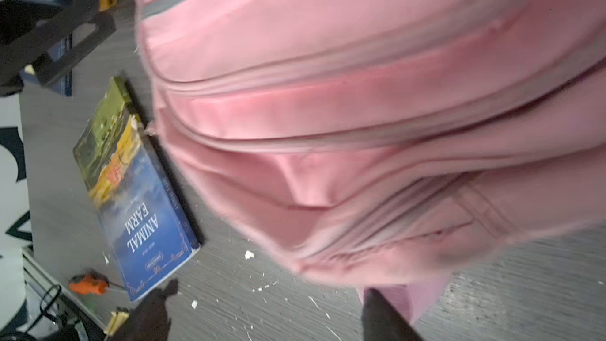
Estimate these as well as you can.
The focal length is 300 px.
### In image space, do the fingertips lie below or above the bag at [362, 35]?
below

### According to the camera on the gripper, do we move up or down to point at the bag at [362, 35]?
up

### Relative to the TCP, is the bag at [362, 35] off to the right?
yep

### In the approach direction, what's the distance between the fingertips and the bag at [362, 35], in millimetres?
59 millimetres

